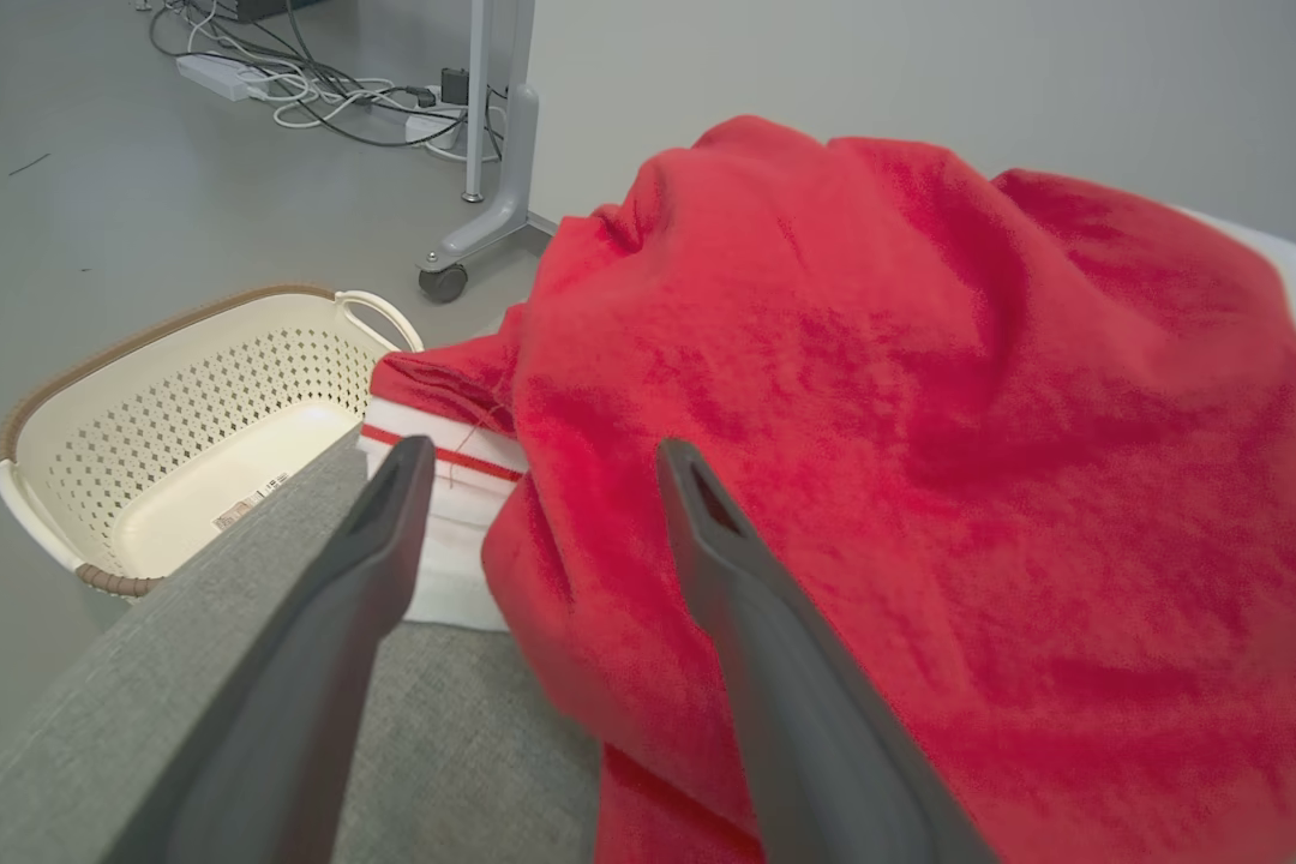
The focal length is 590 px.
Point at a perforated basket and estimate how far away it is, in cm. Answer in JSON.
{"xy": [195, 443], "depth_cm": 56.1}
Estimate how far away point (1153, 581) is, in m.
0.094
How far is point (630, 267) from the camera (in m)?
0.141
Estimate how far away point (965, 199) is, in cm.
12.7
